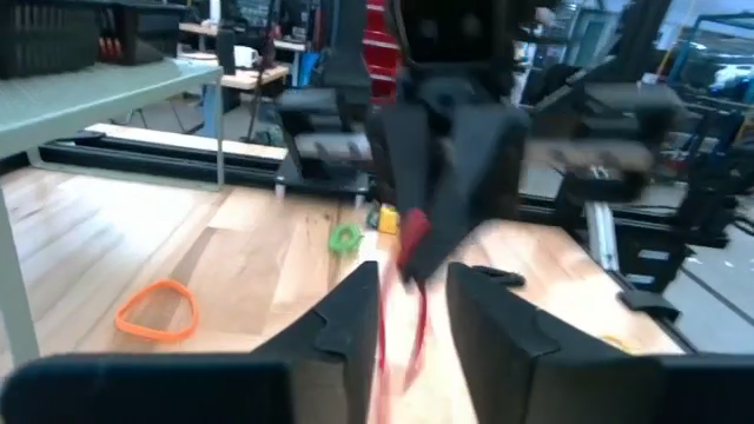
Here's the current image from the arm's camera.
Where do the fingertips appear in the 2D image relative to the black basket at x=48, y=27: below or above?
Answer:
The fingertips appear below the black basket at x=48, y=27 in the 2D image.
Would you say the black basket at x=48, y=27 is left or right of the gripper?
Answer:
The black basket at x=48, y=27? left.
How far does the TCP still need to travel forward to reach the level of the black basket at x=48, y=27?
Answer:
7.4 in along the approach axis.
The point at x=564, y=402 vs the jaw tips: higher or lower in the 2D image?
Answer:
The point at x=564, y=402 is lower in the 2D image.
